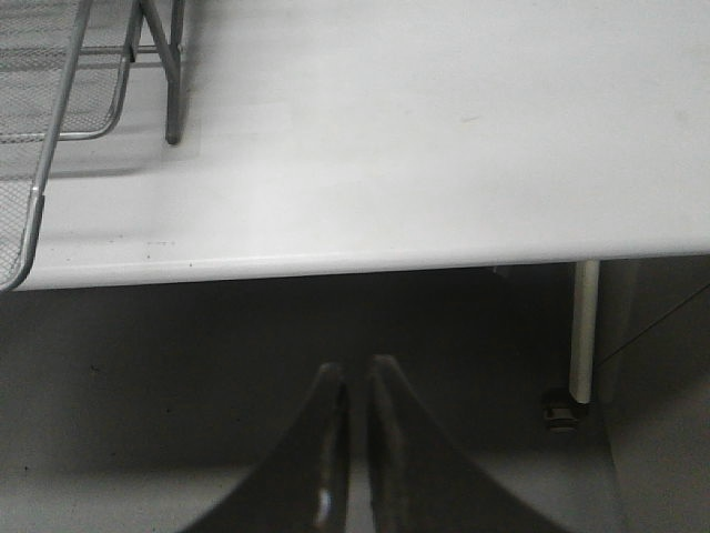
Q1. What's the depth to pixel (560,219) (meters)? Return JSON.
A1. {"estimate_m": 0.410}

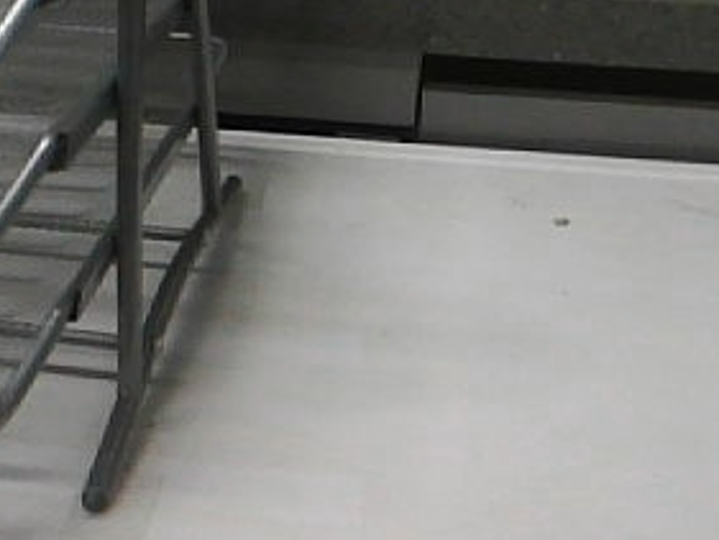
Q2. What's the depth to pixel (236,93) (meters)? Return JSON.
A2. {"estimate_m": 0.755}

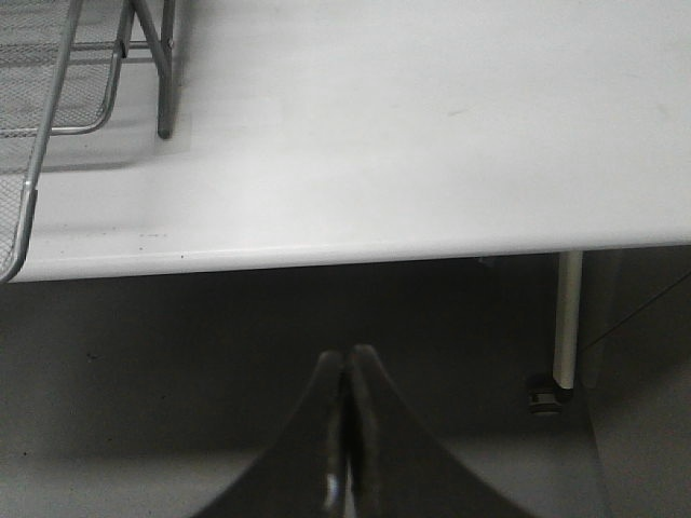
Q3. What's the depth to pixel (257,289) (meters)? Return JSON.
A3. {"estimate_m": 1.202}

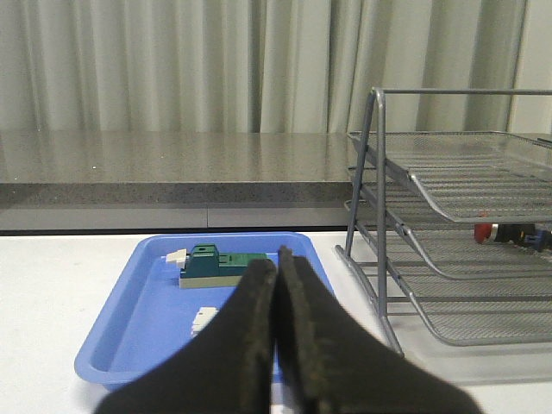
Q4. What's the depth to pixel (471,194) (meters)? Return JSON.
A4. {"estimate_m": 0.474}

